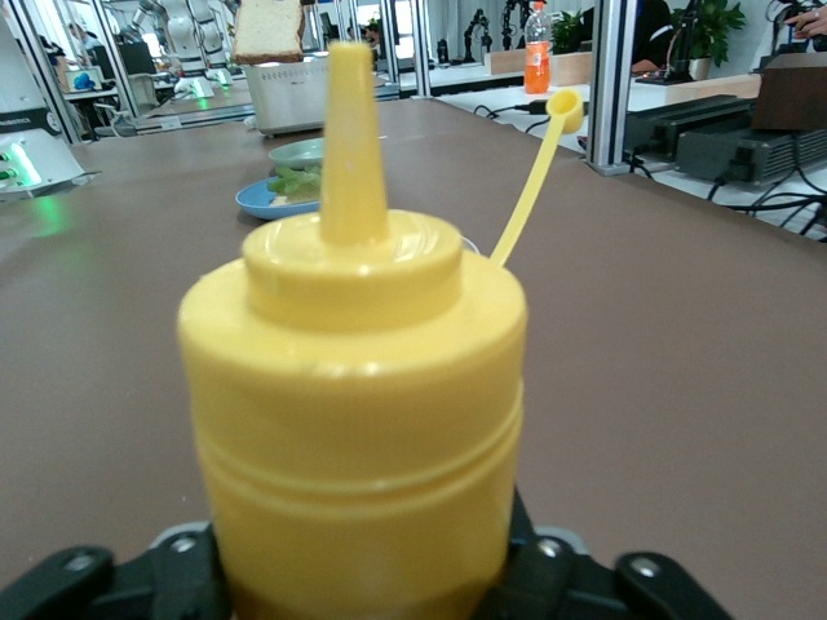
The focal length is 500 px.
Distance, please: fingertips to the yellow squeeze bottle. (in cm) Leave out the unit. 10.8
